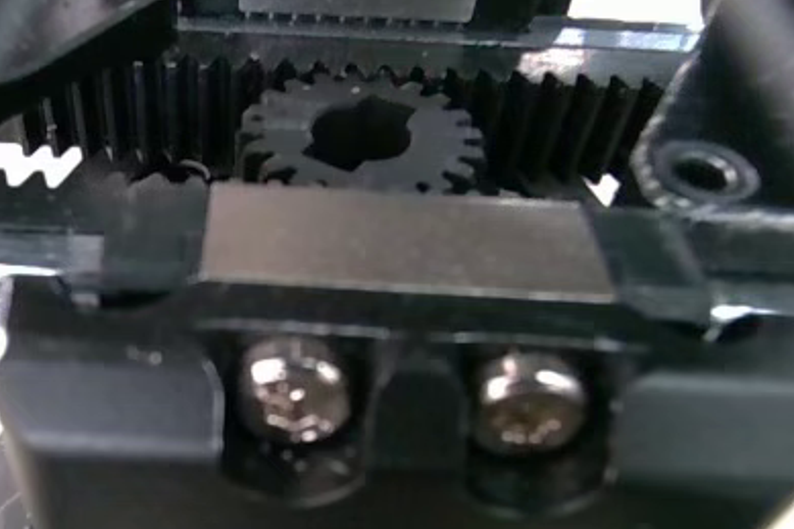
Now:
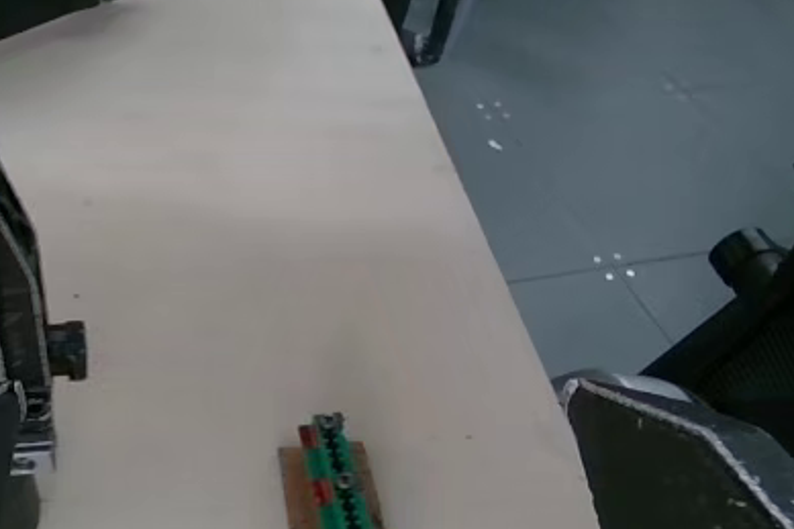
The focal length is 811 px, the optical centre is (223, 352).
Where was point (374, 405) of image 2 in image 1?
out of view
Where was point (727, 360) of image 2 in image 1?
out of view
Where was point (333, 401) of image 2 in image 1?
out of view
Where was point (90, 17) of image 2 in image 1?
out of view
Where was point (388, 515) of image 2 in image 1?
out of view
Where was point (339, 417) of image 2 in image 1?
out of view
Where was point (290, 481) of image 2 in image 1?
out of view
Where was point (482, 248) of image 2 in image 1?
out of view
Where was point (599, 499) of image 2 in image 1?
on the gripper
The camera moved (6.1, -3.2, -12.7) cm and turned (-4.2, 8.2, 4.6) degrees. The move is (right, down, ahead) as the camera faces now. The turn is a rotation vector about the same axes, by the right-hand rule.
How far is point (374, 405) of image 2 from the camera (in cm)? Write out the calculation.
In image 1: out of view, so can't triangulate
Estimated depth ≈ 25.8 cm
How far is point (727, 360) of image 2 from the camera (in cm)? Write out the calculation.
In image 1: out of view, so can't triangulate
Estimated depth ≈ 57.9 cm
